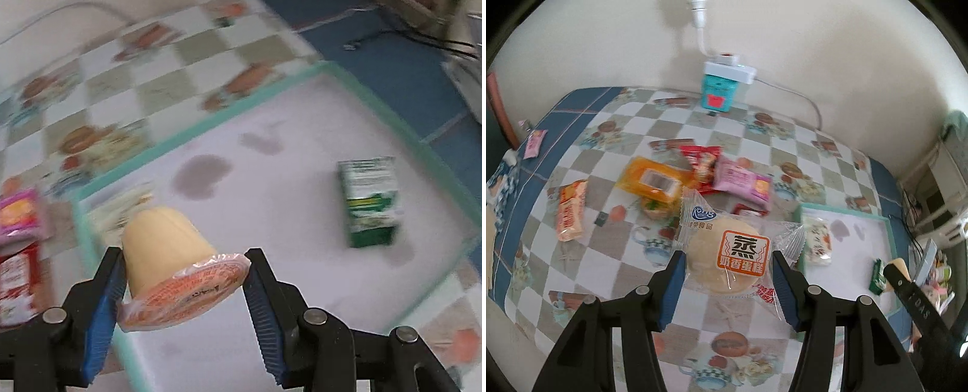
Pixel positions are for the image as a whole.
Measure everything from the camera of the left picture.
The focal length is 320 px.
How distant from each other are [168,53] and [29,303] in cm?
34.1

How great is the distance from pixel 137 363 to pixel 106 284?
0.159 meters

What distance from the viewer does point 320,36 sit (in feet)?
1.214

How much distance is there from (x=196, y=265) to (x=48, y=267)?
239mm

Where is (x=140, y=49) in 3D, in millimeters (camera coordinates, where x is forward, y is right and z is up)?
(394, -134, 203)

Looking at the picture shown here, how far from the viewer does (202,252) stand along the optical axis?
4.02 inches

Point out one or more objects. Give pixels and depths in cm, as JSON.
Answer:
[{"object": "small carton", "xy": [370, 202], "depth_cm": 23.2}]

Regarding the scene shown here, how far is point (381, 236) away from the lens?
23.3 centimetres

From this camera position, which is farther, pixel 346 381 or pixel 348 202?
pixel 348 202

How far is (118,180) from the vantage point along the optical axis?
0.275 metres

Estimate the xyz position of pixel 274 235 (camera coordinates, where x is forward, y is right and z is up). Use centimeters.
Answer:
(25.5, 2.7, -3.2)

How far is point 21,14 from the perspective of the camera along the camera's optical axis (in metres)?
0.326

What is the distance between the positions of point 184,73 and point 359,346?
0.353 meters

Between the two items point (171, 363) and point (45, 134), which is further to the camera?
point (45, 134)

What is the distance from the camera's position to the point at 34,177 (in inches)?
12.12

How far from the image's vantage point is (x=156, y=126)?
0.323m

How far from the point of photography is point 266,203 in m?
0.268

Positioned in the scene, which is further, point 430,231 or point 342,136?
point 342,136
